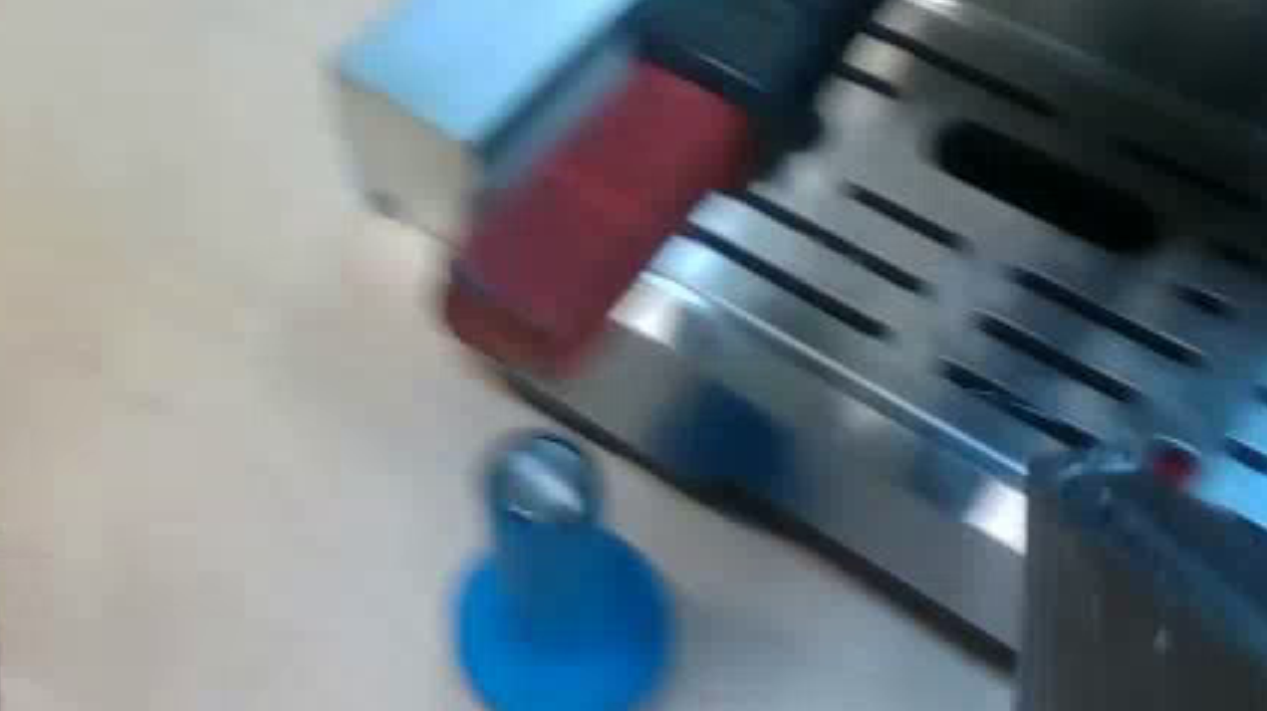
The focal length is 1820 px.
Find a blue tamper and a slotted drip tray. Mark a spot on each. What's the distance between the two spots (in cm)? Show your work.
Blue tamper: pixel (560, 613), depth: about 38.8 cm
Slotted drip tray: pixel (1017, 261), depth: about 40.7 cm
Gap across the image: about 12.7 cm
Depth gap = 40.7 - 38.8 = 1.9 cm
Distance = sqrt(gap across the image^2 + depth gap^2) = sqrt(12.7^2 + 1.9^2) = 12.8 cm
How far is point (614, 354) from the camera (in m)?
0.42
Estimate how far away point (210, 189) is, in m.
0.52
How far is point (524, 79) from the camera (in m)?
0.47
